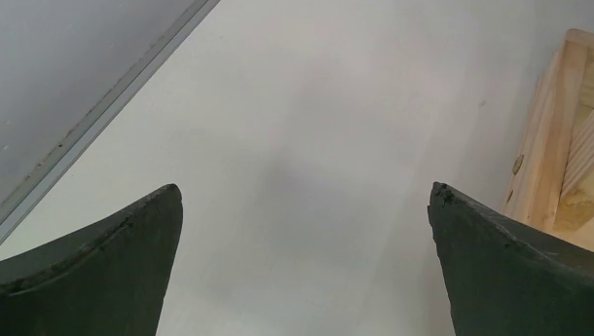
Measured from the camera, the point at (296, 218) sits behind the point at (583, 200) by 2.5 in.
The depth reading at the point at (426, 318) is 8.7 in.
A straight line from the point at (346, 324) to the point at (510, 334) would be 5.5 in long.
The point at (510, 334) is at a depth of 3.6 in.
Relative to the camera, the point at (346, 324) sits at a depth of 8.7 in.
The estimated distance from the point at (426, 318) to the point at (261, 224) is 4.2 in.
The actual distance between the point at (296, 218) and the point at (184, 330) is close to 3.4 in.
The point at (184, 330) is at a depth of 8.8 in.
